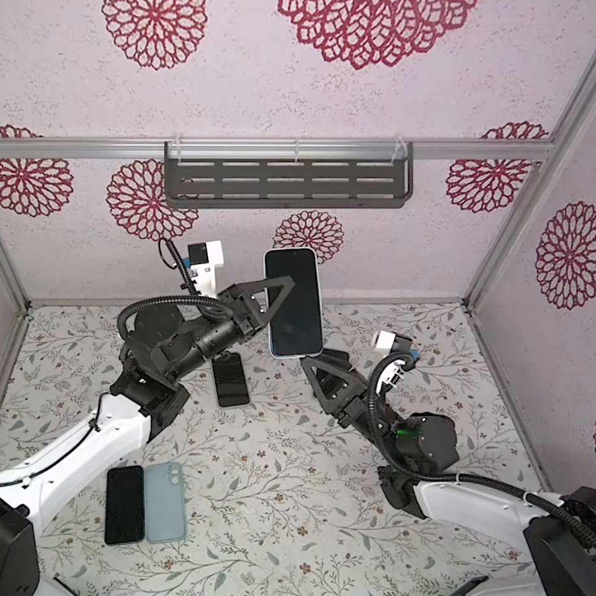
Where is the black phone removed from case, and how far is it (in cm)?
(125, 486), 91.0 cm
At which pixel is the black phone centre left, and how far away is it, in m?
(231, 384), 1.064 m
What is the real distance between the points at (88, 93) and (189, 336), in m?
0.589
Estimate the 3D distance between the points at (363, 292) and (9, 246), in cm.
90.3
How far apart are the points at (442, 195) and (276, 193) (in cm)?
39.3
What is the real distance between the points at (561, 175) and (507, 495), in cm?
76.0
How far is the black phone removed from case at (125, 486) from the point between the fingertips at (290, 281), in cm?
52.3
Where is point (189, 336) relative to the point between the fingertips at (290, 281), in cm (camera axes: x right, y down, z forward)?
-13.1, 7.7, -8.4
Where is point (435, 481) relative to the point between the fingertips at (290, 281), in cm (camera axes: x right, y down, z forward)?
18.1, 26.2, -3.9
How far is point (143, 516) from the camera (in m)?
0.883
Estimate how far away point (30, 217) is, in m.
1.078
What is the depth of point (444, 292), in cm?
127.1
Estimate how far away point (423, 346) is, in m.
1.154
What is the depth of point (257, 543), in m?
0.860
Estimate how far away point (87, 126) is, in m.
0.918
